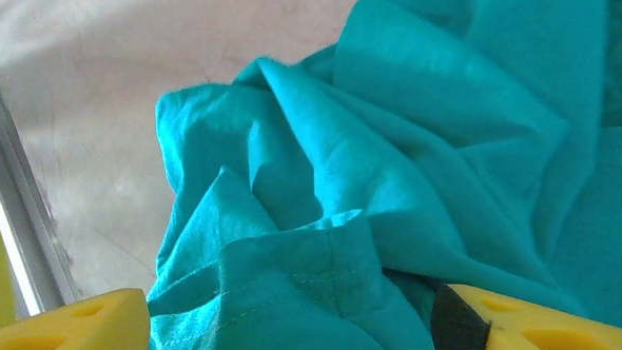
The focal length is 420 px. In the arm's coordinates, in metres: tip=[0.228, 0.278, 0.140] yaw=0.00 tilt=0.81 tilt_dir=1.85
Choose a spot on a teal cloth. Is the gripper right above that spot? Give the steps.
Teal cloth: at (444, 146)
Spot straight below the gripper: (308, 306)
Error right in the picture ≈ 0.042 m
Error up in the picture ≈ 0.052 m
Picture right, in the arm's axes = (cos(yaw), sin(yaw)) = (cos(0.00), sin(0.00)) = (1.000, 0.000)
Picture up, in the arm's axes = (-sin(yaw), cos(yaw)) = (0.000, 1.000)
Move = error right × picture right + error up × picture up = 0.042 × (1.000, 0.000) + 0.052 × (0.000, 1.000) = (0.042, 0.052) m
Goal = tip + move = (0.228, 0.278) + (0.042, 0.052) = (0.270, 0.330) m
Distance to move = √(0.042² + 0.052²) = 0.067 m
Lined up (within 0.02 m)? 0.067 ≥ 0.02, so no
